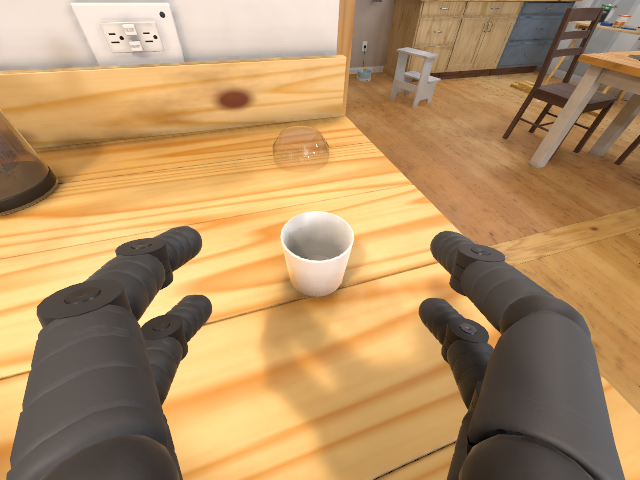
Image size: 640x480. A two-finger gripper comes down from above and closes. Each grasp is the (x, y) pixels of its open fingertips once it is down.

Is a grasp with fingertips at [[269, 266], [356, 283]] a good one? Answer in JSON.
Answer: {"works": true}

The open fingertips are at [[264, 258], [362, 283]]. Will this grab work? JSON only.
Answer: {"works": true}

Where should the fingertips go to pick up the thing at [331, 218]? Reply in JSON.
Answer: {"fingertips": [[270, 257], [362, 260]]}

